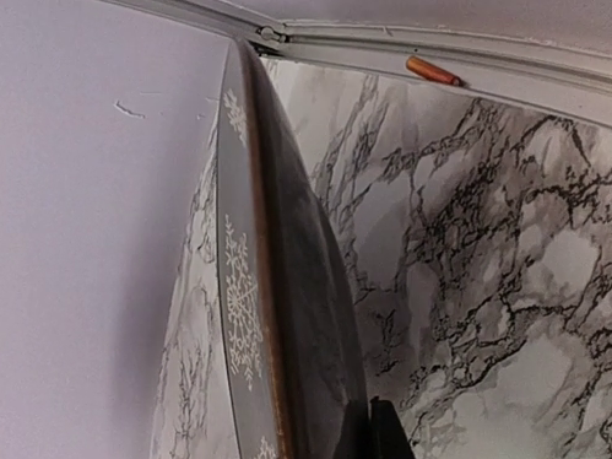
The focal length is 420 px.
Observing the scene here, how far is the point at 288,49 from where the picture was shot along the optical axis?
39.1 cm

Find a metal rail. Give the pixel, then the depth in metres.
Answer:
(499, 48), 0.207 metres

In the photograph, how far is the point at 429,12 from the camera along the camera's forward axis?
0.732ft

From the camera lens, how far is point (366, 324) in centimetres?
21.2

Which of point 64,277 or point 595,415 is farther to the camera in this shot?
point 64,277

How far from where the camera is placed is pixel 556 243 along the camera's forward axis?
0.135 metres

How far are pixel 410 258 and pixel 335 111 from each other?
4.16 inches

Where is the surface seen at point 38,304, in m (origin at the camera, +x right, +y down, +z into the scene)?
(-0.303, 0.088, 0.410)

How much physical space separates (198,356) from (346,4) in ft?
1.100

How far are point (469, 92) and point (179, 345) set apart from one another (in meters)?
0.387

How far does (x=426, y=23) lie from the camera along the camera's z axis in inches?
9.53

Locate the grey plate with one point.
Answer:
[242, 300]

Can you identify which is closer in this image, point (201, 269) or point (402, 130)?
point (402, 130)

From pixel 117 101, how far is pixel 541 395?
41.3cm

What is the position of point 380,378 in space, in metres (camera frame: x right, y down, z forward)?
(0.036, 0.074, 0.200)

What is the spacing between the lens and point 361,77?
0.757ft

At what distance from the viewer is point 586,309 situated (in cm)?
12.3

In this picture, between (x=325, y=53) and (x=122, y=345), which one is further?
(x=122, y=345)

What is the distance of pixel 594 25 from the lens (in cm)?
14.1
